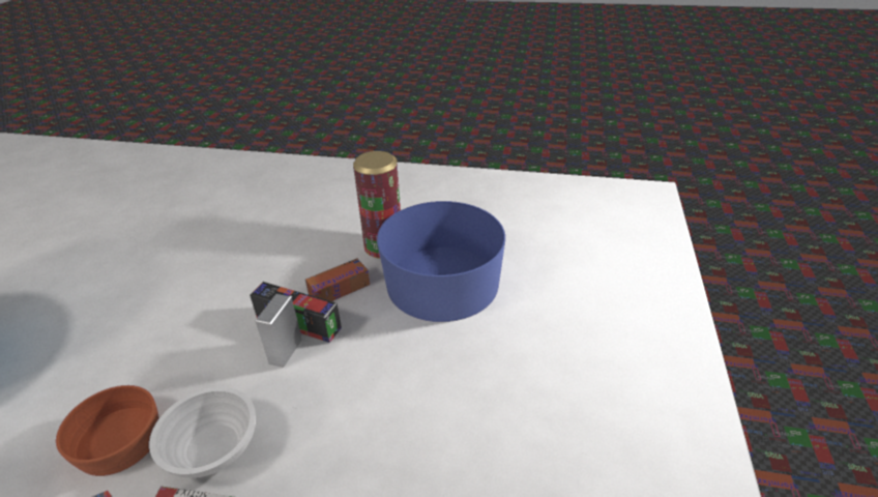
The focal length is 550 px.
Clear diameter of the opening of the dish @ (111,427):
77mm
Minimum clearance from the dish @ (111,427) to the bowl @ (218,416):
7mm
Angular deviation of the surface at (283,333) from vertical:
0°
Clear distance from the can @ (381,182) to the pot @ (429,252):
5mm
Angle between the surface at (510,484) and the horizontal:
0°
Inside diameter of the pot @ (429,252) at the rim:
145mm
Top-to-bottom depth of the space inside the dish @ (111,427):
27mm
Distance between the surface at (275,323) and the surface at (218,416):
100mm
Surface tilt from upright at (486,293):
4°
